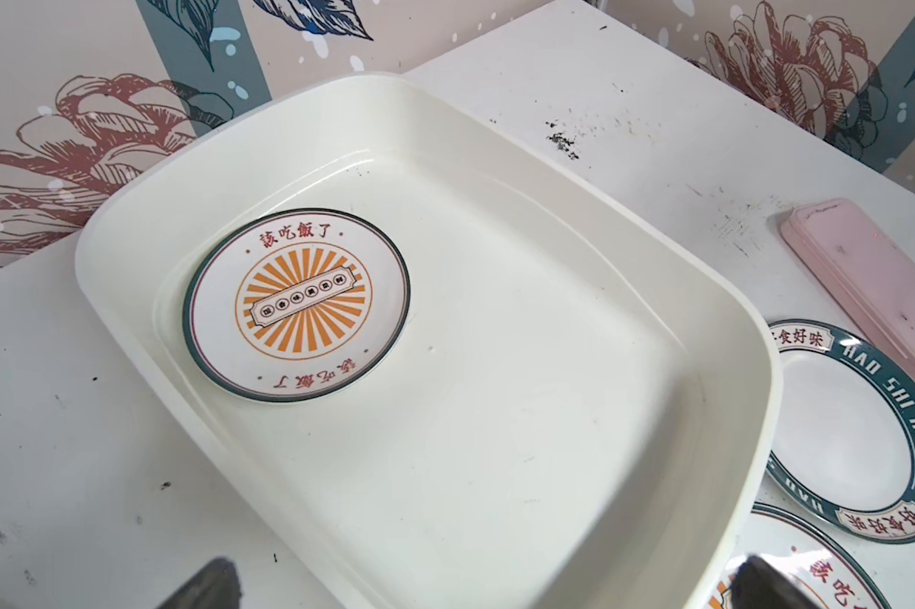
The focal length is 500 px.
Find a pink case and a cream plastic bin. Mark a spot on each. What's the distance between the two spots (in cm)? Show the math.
Pink case: at (893, 300), depth ~ 47.6 cm
Cream plastic bin: at (509, 494), depth ~ 36.8 cm
Difference across the image ~ 39.5 cm
Depth difference = 47.6 - 36.8 = 10.8 cm
Straight-line distance = sqrt(difference across the image**2 + depth difference**2) = sqrt(39.5**2 + 10.8**2) = 40.9 cm
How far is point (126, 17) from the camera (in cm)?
41.5
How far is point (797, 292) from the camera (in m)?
0.508
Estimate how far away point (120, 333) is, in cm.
31.4
